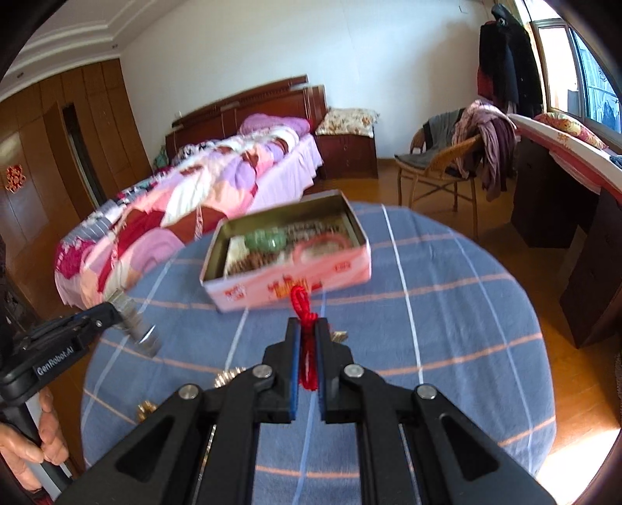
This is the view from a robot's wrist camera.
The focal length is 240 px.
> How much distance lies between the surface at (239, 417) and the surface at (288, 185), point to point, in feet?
4.7 feet
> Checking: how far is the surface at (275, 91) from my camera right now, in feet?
6.2 feet
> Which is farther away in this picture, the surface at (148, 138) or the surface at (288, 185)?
the surface at (148, 138)
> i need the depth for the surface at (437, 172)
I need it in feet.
3.0 feet
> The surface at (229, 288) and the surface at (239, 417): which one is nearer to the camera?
the surface at (239, 417)
